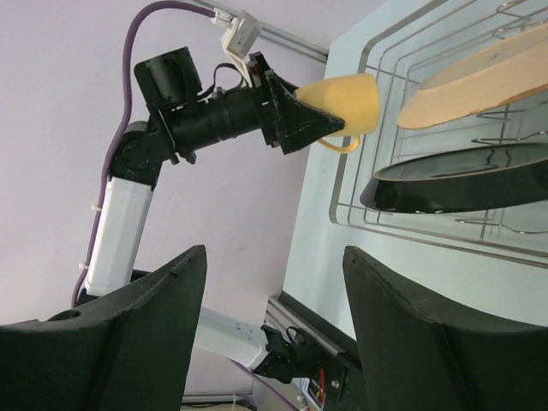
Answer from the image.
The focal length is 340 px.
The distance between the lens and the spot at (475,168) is 11.8 inches.
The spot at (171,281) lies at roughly 3.9 inches from the camera.
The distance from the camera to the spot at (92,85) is 31.2 inches.
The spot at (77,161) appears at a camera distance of 31.0 inches.
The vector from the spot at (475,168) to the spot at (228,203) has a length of 27.6 inches.
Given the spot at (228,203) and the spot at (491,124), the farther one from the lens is the spot at (228,203).
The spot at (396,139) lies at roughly 23.2 inches from the camera.
